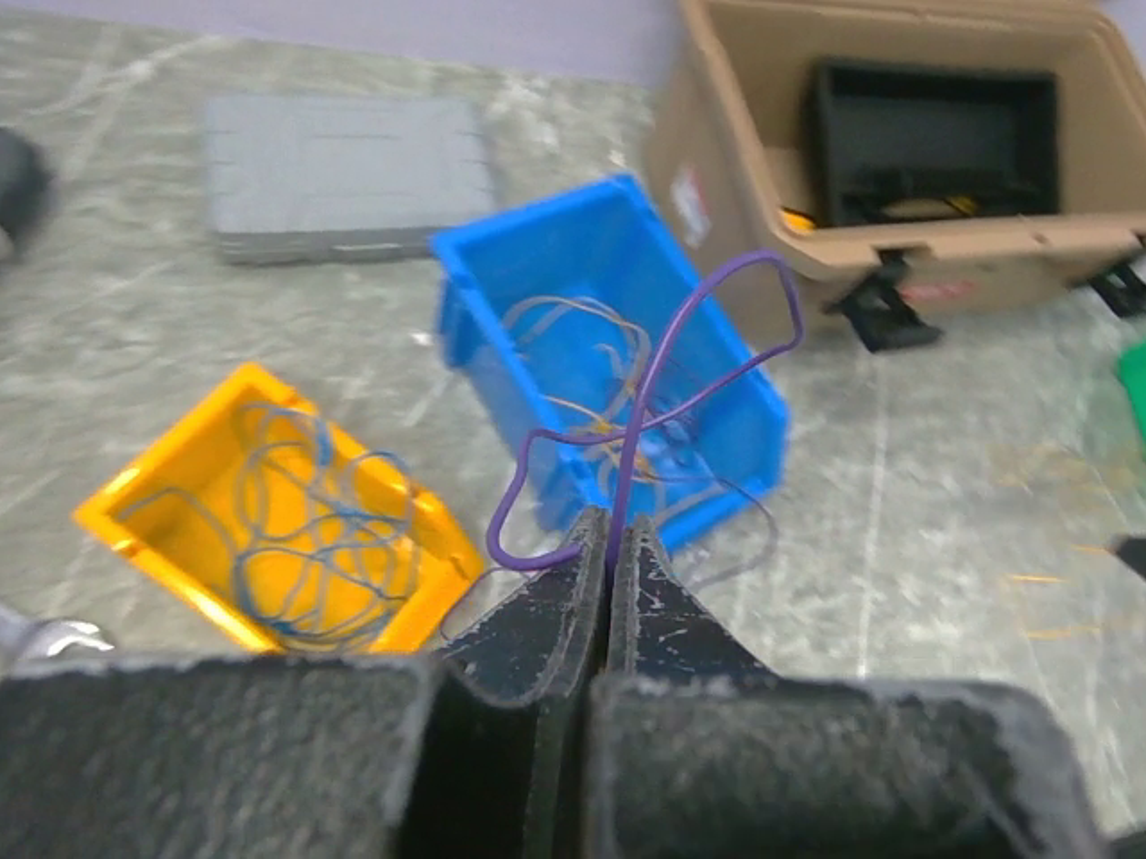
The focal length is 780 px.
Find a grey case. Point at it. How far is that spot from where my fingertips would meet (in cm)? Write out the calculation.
Where the fingertips would meet: at (621, 525), depth ≈ 14.9 cm
Grey case: at (341, 174), depth ≈ 53.9 cm
Ahead = object depth - fingertip depth = 53.9 - 14.9 = 39.0 cm
Right of the fingertips ≈ -21.3 cm
Down from the fingertips ≈ -20.0 cm
Distance = √(ahead² + right² + down²) = √(39.0² + (-21.3)² + (-20.0)²) = 48.7 cm
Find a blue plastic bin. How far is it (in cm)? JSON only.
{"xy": [584, 246], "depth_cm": 57.1}
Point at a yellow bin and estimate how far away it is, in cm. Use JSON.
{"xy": [215, 442], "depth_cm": 45.0}
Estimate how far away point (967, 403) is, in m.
0.713
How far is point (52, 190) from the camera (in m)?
0.518
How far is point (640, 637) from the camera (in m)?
0.085
